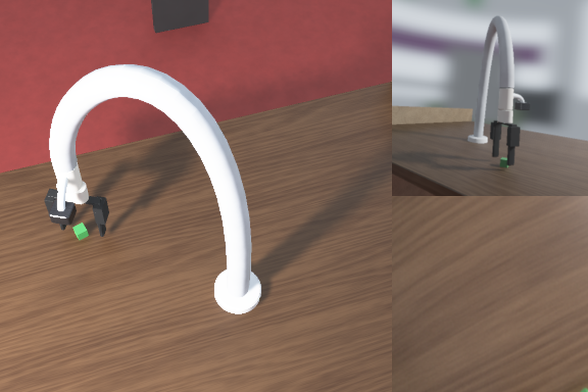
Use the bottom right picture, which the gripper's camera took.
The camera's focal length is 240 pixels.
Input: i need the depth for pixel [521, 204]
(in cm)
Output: 17.5 cm
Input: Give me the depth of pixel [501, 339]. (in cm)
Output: 16.6 cm
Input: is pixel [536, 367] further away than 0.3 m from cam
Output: no
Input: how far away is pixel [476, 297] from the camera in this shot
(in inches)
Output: 6.9 in
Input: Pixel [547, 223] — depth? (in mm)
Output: 167 mm
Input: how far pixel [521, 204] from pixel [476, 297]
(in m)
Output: 0.077 m
